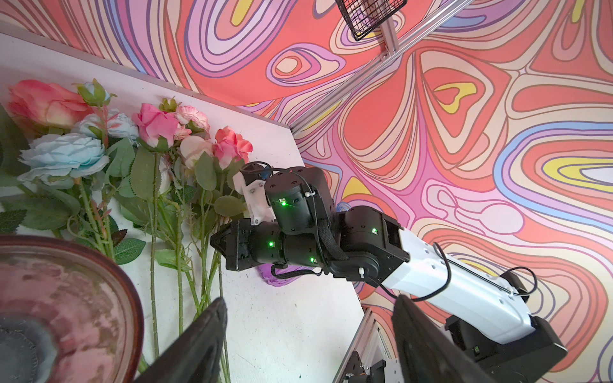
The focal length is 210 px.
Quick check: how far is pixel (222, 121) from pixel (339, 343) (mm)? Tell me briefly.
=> roughly 639 mm
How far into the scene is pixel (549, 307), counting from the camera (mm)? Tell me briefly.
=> Approximately 564 mm.
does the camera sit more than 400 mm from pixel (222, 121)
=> Yes
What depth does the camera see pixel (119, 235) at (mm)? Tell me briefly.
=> Somewhere near 275 mm.
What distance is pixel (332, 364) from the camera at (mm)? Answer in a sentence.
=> It's 525 mm away.
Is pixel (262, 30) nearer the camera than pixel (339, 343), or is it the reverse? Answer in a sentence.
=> Pixel (262, 30) is closest.
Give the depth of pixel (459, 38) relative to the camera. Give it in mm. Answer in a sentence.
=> The depth is 641 mm.
